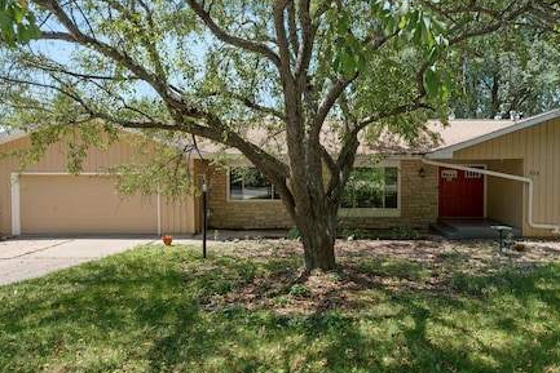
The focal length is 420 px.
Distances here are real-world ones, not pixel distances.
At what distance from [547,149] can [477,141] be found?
2217mm

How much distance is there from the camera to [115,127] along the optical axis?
8342 mm

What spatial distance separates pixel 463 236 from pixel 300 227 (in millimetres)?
6485

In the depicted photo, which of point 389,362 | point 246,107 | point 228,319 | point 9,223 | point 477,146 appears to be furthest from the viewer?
point 9,223

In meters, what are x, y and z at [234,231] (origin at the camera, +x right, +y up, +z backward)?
(-1.35, -1.40, -13.37)

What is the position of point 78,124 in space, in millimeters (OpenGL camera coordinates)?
(-3397, 1064, -7636)

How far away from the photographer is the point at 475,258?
8.73m

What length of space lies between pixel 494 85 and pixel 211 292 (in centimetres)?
2383

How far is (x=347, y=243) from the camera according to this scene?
11221mm

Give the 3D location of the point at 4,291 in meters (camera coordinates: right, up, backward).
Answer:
(-4.35, -1.67, -7.32)

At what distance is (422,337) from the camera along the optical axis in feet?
14.9

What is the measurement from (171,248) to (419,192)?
7.52 m

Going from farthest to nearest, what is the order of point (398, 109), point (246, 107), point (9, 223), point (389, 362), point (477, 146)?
point (9, 223) > point (477, 146) > point (246, 107) > point (398, 109) > point (389, 362)

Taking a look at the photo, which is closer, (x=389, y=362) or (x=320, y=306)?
(x=389, y=362)

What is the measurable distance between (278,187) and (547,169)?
8.56 meters

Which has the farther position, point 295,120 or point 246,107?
point 246,107

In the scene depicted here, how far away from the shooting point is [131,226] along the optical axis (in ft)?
43.7

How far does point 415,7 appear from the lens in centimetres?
223

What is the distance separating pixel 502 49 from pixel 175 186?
7115 millimetres

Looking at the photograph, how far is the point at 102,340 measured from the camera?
16.4 ft

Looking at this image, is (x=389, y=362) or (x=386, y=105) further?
(x=386, y=105)

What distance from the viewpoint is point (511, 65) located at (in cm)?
2063

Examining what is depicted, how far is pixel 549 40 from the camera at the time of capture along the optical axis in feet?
19.9
